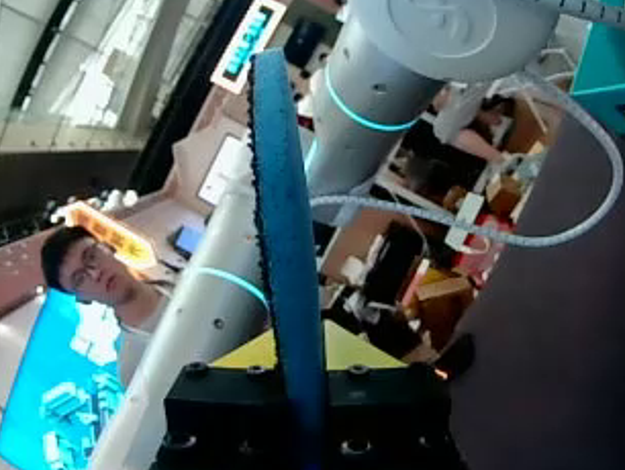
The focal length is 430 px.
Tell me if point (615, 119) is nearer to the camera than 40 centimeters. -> No.
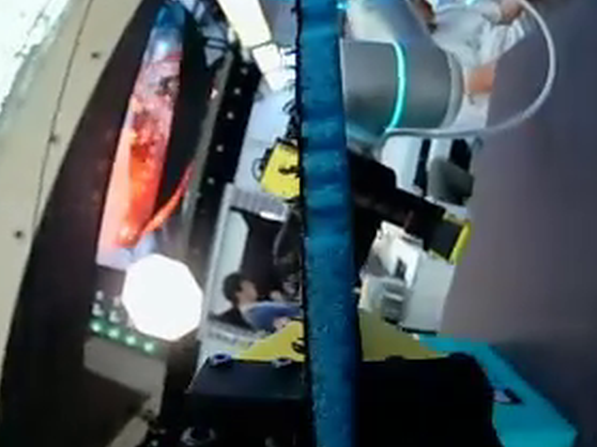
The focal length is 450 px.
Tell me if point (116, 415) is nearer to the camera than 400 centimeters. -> No.
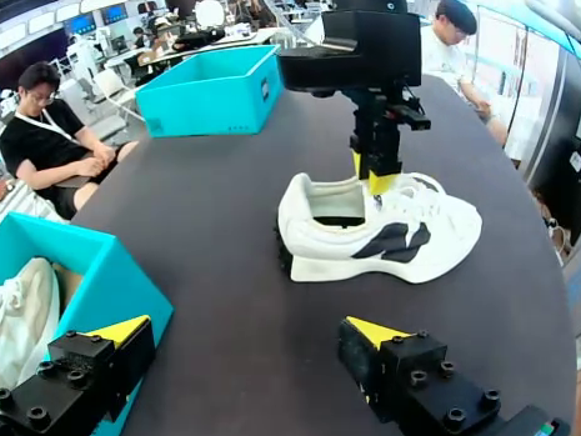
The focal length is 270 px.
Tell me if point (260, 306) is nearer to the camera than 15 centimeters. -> No.
